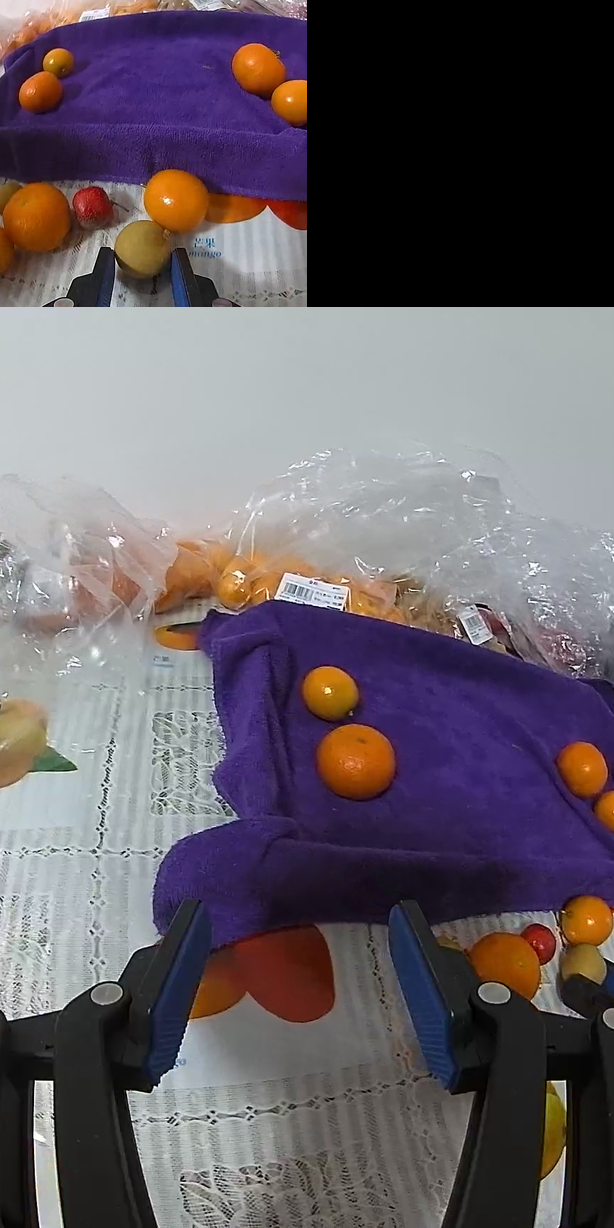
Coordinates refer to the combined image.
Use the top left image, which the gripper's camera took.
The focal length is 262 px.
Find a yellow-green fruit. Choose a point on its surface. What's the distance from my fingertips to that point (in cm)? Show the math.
Where the fingertips would meet: pixel (144, 261), depth ≈ 12.9 cm
Yellow-green fruit: pixel (143, 248), depth ≈ 11.2 cm
Forward = object depth − fingertip depth = 11.2 − 12.9 = -1.7 cm
Right of the fingertips ≈ -0.1 cm
Down from the fingertips ≈ -1.0 cm
Straight-line distance = √(forward² + right² + down²) = √((-1.7)² + (-0.1)² + (-1.0)²) = 2.0 cm
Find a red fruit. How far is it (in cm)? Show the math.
Position in the image: (93, 207)
Opposite edges: (86, 187), (99, 227)
Apparent span = √((99 − 86)² + (227 − 187)²) = 42 px
Actual span ≈ 2.3 cm
Distance = focal length × actual span / apparent span = 262 × 2.3 / 42 = 14.3 cm
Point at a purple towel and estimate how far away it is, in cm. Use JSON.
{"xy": [163, 104], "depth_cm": 19.4}
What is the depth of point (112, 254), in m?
0.114
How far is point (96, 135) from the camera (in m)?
0.141
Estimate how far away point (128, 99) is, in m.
0.205
